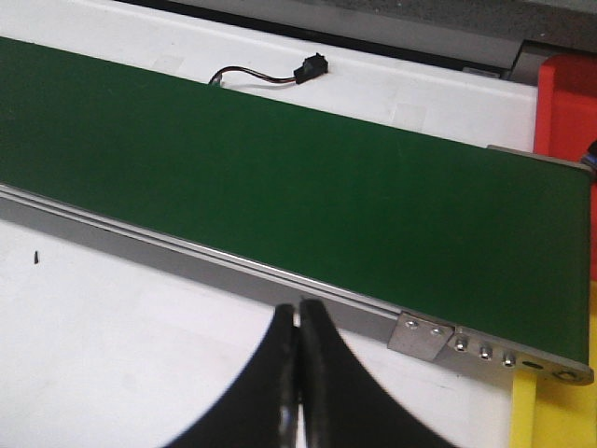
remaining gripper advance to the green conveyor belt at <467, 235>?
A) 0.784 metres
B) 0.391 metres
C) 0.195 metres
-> C)
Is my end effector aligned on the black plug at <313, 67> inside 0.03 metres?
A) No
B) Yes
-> A)
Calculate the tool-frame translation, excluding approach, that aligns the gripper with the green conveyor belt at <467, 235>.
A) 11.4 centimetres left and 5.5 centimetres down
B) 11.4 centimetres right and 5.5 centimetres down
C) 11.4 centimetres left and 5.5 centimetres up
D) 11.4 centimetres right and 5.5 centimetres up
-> B)
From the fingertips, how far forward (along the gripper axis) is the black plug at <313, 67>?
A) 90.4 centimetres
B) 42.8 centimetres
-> B)
